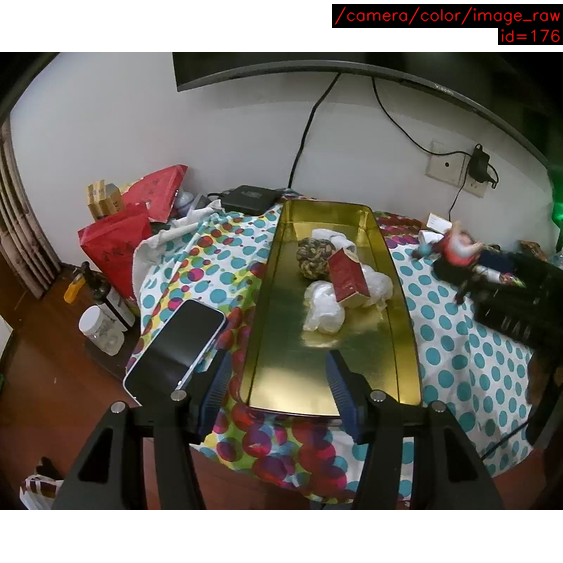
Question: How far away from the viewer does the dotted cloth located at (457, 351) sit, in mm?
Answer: The dotted cloth located at (457, 351) appears at a camera distance of 210mm.

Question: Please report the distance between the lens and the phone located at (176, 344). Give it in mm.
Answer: The distance between the lens and the phone located at (176, 344) is 235mm.

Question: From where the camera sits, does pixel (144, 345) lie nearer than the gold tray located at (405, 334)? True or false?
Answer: false

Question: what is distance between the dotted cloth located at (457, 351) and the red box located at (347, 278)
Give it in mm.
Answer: The direct distance between the dotted cloth located at (457, 351) and the red box located at (347, 278) works out to 195mm.

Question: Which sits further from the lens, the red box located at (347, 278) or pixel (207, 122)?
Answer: Checking pixel (207, 122) against the red box located at (347, 278), the farther from the camera turns out to be pixel (207, 122).

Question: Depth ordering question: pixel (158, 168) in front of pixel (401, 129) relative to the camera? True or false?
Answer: false

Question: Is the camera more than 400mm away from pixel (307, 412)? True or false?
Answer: false

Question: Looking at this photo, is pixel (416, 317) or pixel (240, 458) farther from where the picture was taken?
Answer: Out of pixel (416, 317) and pixel (240, 458), the one further from the camera is pixel (416, 317).

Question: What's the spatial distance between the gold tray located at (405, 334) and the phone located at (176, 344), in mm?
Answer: Straight-line distance, the gold tray located at (405, 334) to the phone located at (176, 344): 259mm.

